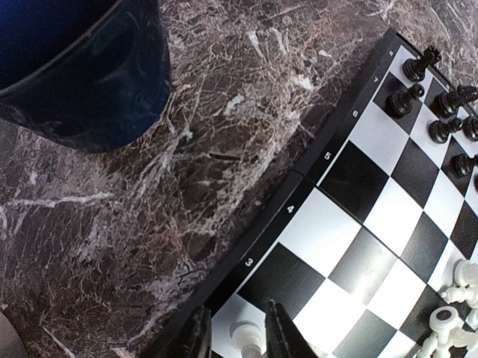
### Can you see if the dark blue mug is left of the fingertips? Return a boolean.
true

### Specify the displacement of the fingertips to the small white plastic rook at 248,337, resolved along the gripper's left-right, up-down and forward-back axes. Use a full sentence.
Relative to the gripper's fingertips, the small white plastic rook at 248,337 is positioned 0.5 centimetres to the right, 2.2 centimetres down and 0.2 centimetres forward.

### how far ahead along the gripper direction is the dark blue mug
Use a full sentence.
In the gripper's forward direction, the gap from the tips to the dark blue mug measures 0.8 centimetres.

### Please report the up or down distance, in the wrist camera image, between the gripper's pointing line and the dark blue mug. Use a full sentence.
To bring the jaws onto the dark blue mug vertically in the wrist view, the gripper should travel 9.2 centimetres up.

